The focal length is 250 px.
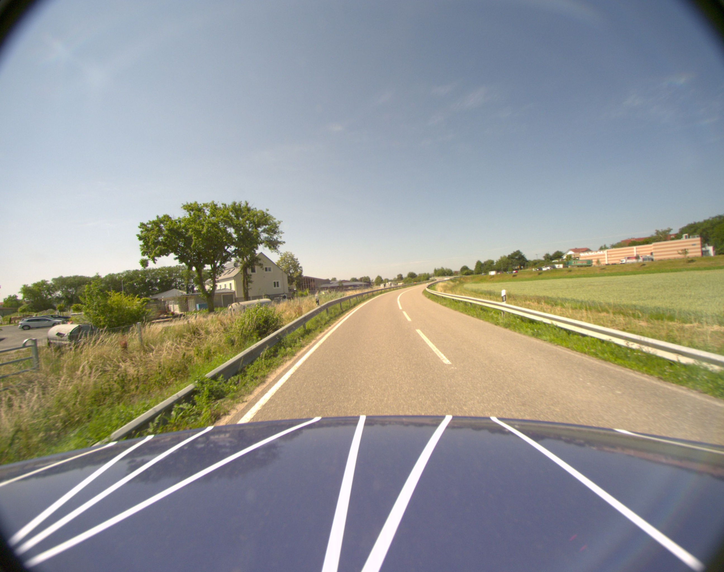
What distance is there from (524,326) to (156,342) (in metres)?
12.9

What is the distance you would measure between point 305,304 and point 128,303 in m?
13.1

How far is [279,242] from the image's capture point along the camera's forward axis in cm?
4299

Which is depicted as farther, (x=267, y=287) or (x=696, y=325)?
(x=267, y=287)

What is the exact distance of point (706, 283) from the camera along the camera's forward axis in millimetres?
20646

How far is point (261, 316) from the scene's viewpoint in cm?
966

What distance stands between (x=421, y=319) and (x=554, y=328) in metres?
5.54

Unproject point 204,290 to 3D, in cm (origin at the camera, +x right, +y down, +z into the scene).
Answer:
(-2171, 18, 3478)

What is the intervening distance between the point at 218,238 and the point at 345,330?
2854cm

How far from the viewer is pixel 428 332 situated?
348 inches

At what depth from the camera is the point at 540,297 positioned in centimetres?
2114

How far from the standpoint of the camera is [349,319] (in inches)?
485

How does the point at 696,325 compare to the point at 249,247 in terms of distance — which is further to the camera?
the point at 249,247

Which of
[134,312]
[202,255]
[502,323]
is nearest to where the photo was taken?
[502,323]

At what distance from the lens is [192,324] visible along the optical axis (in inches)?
408

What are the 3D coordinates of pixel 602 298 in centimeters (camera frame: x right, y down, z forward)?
(1582, 66, 1681)

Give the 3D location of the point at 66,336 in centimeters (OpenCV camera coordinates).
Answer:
(-1550, 250, 1325)

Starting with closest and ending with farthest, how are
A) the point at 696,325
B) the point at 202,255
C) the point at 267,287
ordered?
the point at 696,325 < the point at 202,255 < the point at 267,287

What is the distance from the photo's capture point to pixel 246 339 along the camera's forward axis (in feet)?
28.6

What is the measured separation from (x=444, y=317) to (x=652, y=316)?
9643mm

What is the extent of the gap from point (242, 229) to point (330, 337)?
30.0m

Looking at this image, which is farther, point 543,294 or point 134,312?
point 543,294

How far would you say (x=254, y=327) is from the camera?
9637mm
